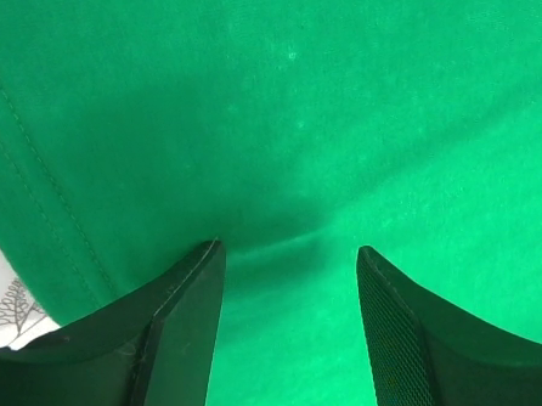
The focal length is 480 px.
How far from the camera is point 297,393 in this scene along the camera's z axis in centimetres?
21.3

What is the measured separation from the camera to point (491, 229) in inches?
7.78

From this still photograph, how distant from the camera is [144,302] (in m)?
0.10

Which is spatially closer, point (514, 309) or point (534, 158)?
point (534, 158)

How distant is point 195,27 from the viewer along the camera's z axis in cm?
11.2

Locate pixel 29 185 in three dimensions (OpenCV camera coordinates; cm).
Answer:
(-5.9, -0.4, 11.9)

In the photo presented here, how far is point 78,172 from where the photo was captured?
122 millimetres

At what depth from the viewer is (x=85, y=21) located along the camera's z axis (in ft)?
0.34

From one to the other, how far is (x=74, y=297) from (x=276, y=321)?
0.07 m

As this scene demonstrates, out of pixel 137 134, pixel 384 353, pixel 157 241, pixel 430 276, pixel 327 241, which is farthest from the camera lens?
pixel 430 276

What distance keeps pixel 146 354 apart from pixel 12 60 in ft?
0.23

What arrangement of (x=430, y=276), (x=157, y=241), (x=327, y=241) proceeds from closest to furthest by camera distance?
(x=157, y=241), (x=327, y=241), (x=430, y=276)

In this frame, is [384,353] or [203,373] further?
[203,373]

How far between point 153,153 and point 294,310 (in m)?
0.09

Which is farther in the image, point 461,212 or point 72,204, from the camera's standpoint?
point 461,212

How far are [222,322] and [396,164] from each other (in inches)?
3.23

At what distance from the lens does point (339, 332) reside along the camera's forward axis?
199 millimetres

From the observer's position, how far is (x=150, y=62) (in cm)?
11.3

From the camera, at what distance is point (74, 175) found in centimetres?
12.2

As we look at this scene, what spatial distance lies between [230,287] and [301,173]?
47mm

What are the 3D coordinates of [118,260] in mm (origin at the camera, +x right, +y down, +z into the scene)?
(-44, 17, 141)

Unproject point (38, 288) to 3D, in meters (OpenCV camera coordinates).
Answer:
(-0.066, 0.024, 0.137)
